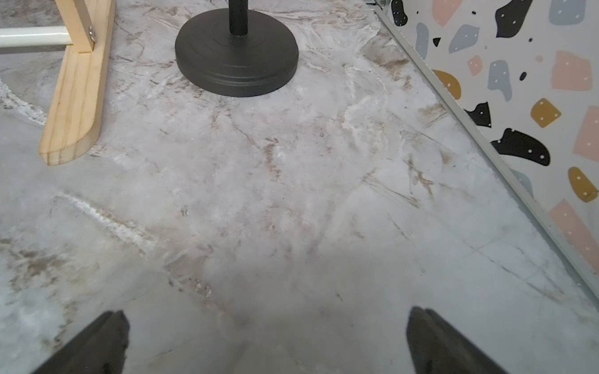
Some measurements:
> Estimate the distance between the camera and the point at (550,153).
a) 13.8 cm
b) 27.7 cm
b
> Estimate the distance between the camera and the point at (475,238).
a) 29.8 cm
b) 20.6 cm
b
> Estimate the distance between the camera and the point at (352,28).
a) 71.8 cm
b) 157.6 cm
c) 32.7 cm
c
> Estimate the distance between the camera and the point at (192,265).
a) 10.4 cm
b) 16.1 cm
b
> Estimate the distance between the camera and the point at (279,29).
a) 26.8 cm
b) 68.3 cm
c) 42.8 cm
a
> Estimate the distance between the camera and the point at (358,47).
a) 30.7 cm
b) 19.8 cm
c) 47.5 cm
a
